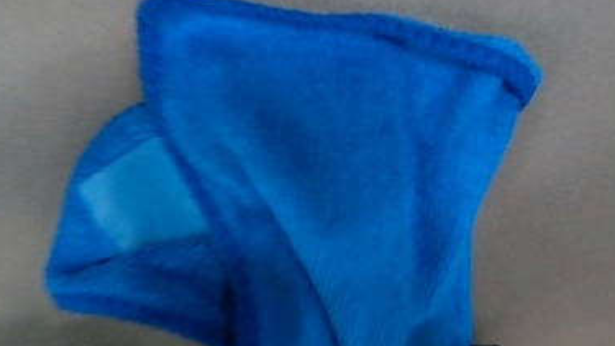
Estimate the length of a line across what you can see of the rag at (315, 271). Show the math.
True span ≈ 11.1 cm
Edge pixels: (59, 224), (471, 300)
Apparent span = √((471 - 59)² + (300 - 224)²) = 419 px
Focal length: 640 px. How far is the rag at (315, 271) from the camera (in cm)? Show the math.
Distance = focal length · true span / apparent span = 640 · 11.1 / 419 = 17.0 cm
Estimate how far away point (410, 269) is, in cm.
16.2
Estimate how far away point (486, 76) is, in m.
0.156
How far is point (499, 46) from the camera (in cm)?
15.5
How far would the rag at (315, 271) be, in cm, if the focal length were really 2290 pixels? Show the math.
Distance = focal length · true span / apparent span = 2290 · 11.1 / 419 = 60.7 cm
